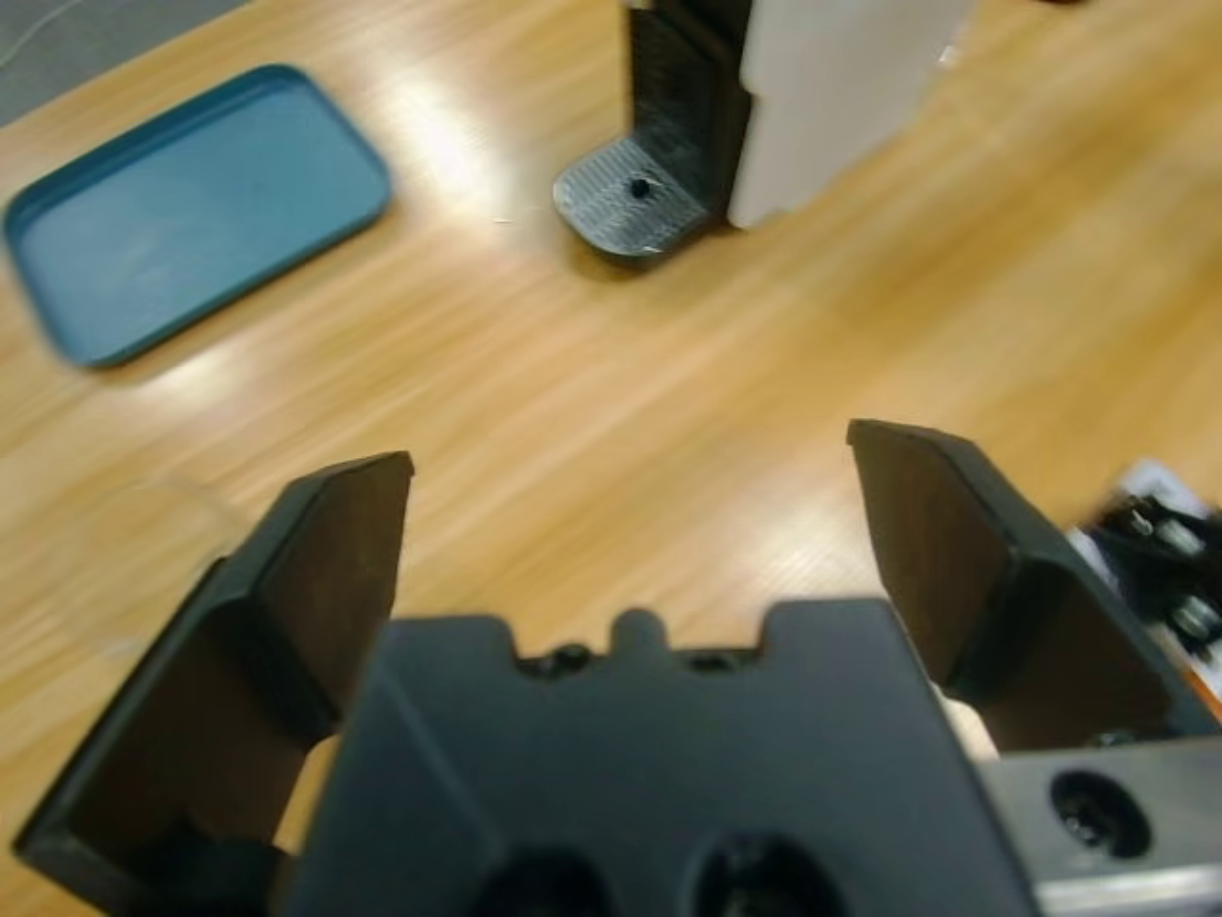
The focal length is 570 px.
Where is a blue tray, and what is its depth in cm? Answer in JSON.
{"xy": [191, 199], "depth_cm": 38.1}
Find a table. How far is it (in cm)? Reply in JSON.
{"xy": [632, 402], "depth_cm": 35.0}
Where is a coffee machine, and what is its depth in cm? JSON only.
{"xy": [802, 96], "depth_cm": 30.9}
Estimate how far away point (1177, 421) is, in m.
0.358
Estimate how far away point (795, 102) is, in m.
0.310
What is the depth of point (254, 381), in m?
0.345
